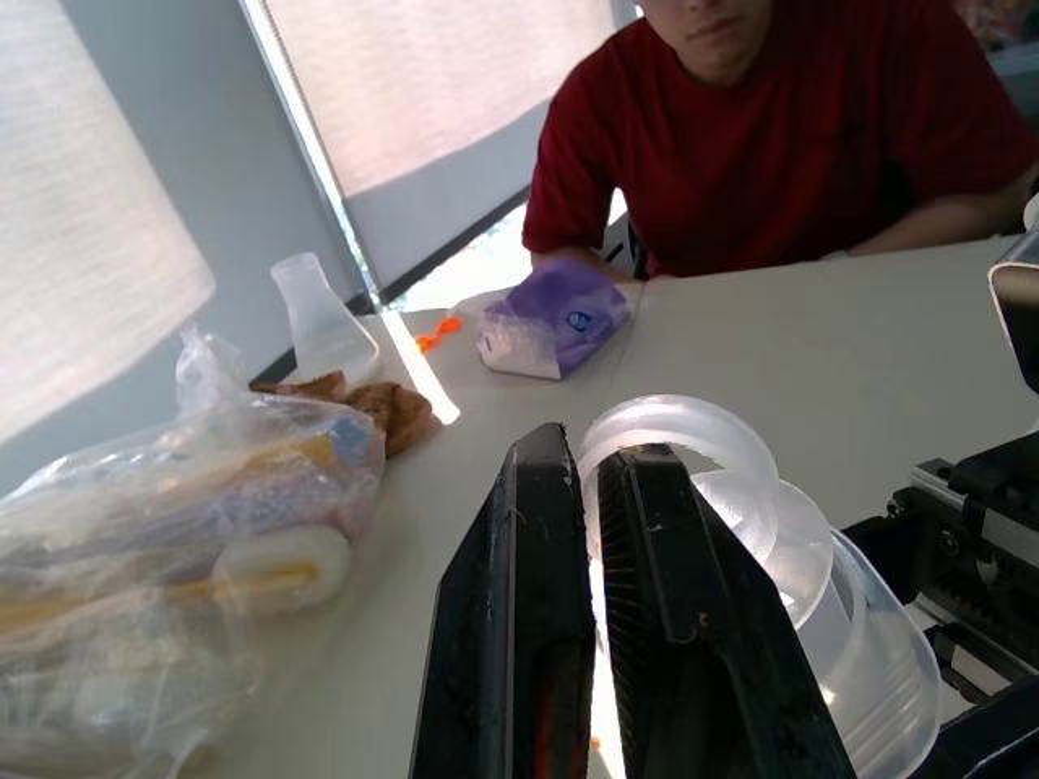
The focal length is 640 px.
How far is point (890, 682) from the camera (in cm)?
10.1
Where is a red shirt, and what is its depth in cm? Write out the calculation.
Location: (870, 109)
Opposite edges: (536, 169), (1007, 97)
Size in pixels = sqrt((1007 - 536)**2 + (169 - 97)**2) = 476 px
Physical size ~ 57.9 cm
Depth = focal length * physical size / size in pixels = 640 * 57.9 / 476 = 77.8 cm
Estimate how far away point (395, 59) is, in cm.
111.4
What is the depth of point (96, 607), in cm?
34.6
